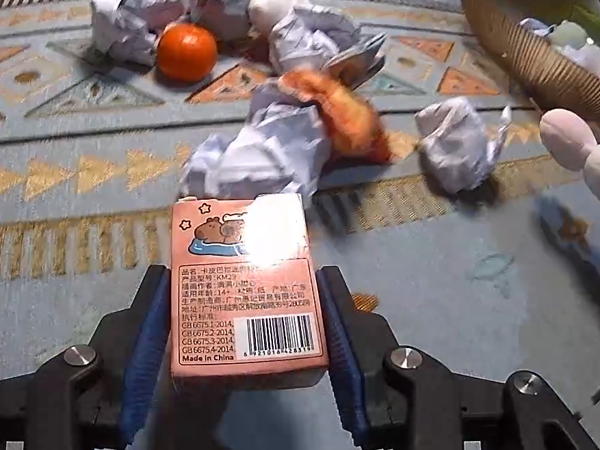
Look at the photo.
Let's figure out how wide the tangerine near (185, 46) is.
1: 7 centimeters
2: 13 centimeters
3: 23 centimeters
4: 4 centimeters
4: 4 centimeters
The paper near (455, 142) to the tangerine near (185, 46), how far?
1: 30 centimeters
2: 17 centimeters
2: 17 centimeters
